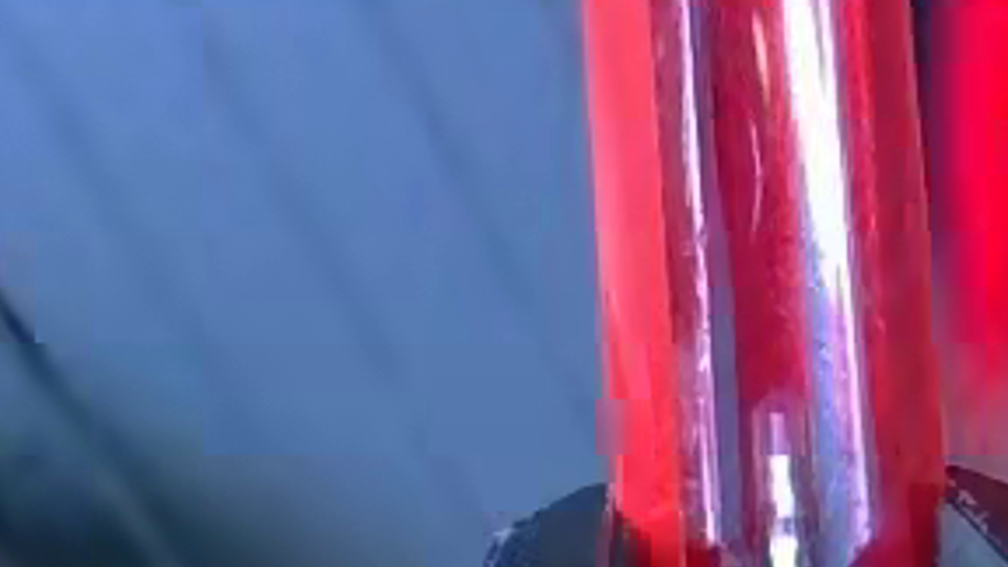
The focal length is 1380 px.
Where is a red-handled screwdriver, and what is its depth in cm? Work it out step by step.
Location: (761, 229)
Edge pixels: (614, 455), (939, 432)
Size in the image = √((939 - 614)² + (455 - 432)²) = 326 px
Real size ≈ 2.3 cm
Distance = focal length · real size / size in the image = 1380 · 2.3 / 326 = 9.7 cm
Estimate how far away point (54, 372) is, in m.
0.267
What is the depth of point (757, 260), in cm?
9.5
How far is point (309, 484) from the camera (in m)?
0.280
